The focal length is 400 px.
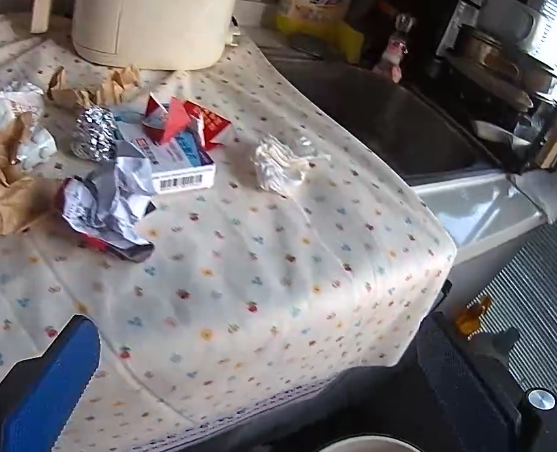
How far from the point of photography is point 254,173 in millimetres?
367

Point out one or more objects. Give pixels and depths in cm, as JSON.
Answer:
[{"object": "red carton", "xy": [185, 118], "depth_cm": 32.0}, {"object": "barcode box", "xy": [172, 164], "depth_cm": 30.6}, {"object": "foil ball", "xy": [95, 131], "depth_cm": 28.6}, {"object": "flowered tablecloth", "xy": [231, 284], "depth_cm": 27.1}, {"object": "white plastic wad", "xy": [280, 167], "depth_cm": 36.2}, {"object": "crumpled wrapper", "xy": [110, 206], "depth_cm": 23.5}]

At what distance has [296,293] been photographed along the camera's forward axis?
0.281 m

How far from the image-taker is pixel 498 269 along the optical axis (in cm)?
67.5

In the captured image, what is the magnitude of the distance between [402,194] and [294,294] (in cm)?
18.5

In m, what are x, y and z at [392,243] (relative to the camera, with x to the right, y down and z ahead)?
(0.102, 0.016, 0.349)

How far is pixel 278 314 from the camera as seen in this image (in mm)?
269

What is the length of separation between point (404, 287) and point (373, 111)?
1.581 ft

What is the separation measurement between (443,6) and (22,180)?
2.657 feet

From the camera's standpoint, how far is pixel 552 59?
63.1 cm

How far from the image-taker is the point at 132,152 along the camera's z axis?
30.1 centimetres

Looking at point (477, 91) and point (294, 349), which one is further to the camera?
point (477, 91)

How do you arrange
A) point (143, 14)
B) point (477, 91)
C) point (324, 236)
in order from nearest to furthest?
point (324, 236)
point (143, 14)
point (477, 91)

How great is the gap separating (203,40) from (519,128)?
1.949 feet

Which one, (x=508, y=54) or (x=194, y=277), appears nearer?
(x=194, y=277)

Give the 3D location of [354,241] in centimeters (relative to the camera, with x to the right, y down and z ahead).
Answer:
(6.5, 1.3, 33.8)

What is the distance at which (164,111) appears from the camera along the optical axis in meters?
0.329

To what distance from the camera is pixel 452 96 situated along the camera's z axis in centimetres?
66.2
